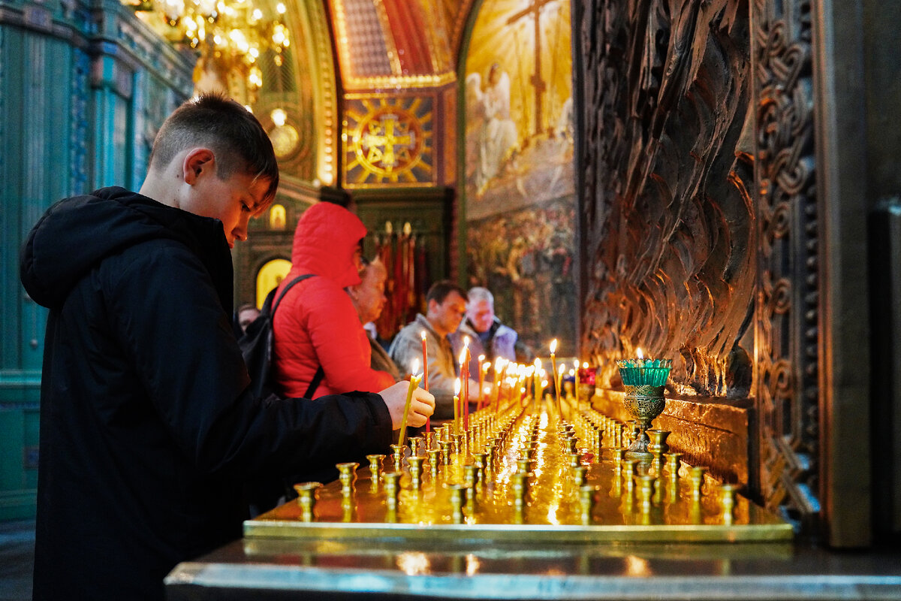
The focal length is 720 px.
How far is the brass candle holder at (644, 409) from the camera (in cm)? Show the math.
Edge pixels: (643, 358), (643, 462)
Real size: about 25.0 cm
Size in the image = 462 - 358 = 104 px
Distance from the camera = focal length * real size / size in the image = 720 * 25.0 / 104 = 173.1 cm
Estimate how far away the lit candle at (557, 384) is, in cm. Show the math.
Edge pixels: (554, 338), (560, 419)
Real size: about 31.1 cm
Size in the image = sqrt((560 - 554)^2 + (419 - 338)^2) = 81 px
Distance from the camera = focal length * real size / size in the image = 720 * 31.1 / 81 = 276.4 cm
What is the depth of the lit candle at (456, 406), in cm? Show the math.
Edge pixels: (457, 378), (456, 433)
Real size: about 16.9 cm
Size in the image = sqrt((457 - 456)^2 + (433 - 378)^2) = 55 px
Distance from the camera = focal length * real size / size in the image = 720 * 16.9 / 55 = 221.2 cm
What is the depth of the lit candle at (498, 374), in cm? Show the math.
Edge pixels: (507, 359), (496, 414)
Real size: about 22.0 cm
Size in the image = sqrt((507 - 496)^2 + (414 - 359)^2) = 56 px
Distance from the camera = focal length * real size / size in the image = 720 * 22.0 / 56 = 282.9 cm
